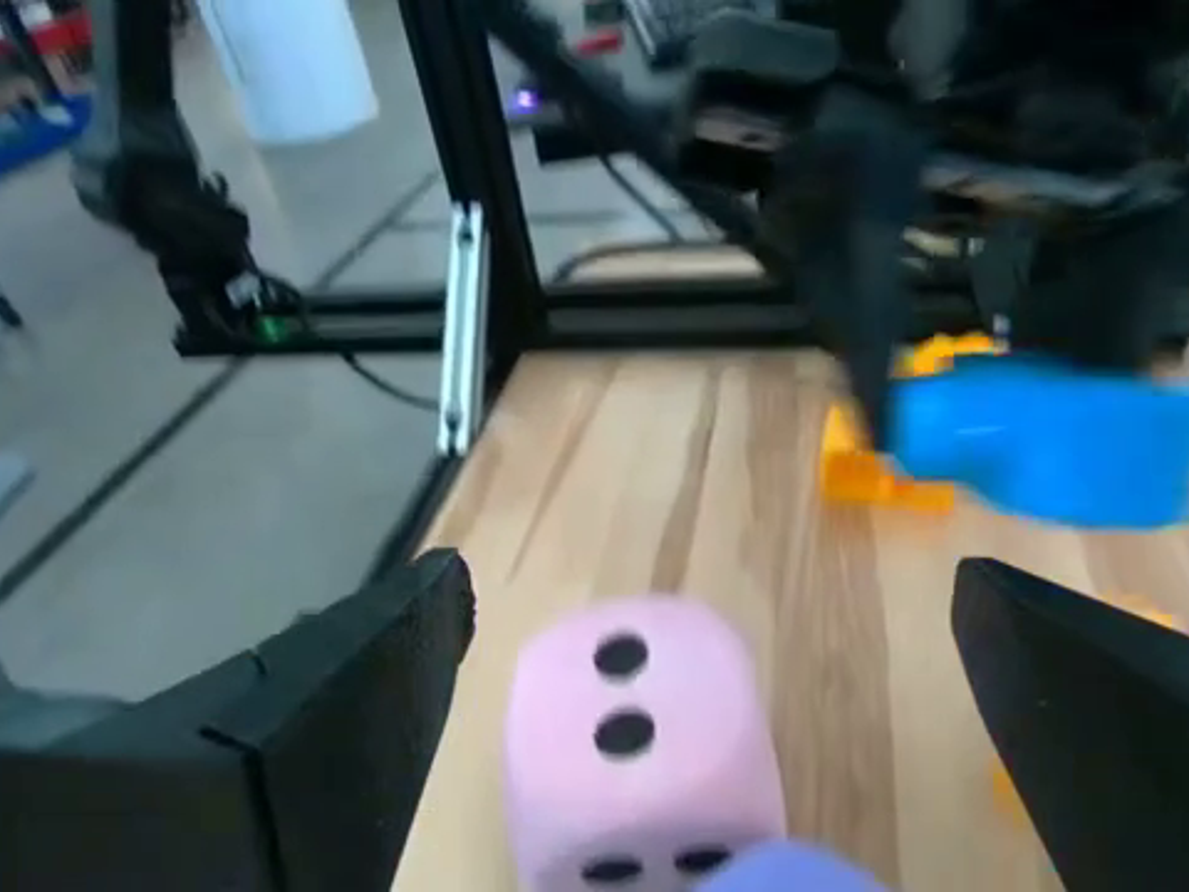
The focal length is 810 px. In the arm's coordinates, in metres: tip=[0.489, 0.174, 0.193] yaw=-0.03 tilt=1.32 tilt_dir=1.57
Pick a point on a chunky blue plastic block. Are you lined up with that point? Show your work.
Chunky blue plastic block: pixel (1068, 444)
Going straight down, the gripper lands: below the picture
Gap right in the picture ≈ 0.084 m
Gap up in the picture ≈ 0.074 m
Picture right, in the arm's axes = (cos(yaw), sin(yaw)) = (cos(-0.03), sin(-0.03)) = (1.000, -0.030)
Picture up, in the arm's axes = (-sin(yaw), cos(yaw)) = (0.030, 1.000)
Move = gap right × picture right + gap up × picture up = 0.084 × (1.000, -0.030) + 0.074 × (0.030, 1.000) = (0.086, 0.071) m
Goal = tip + move = (0.489, 0.174) + (0.086, 0.071) = (0.575, 0.245) m
Length of the move = √(0.086² + 0.071²) = 0.112 m
Lined up (within 0.02 m)? 0.112 ≥ 0.02, so no
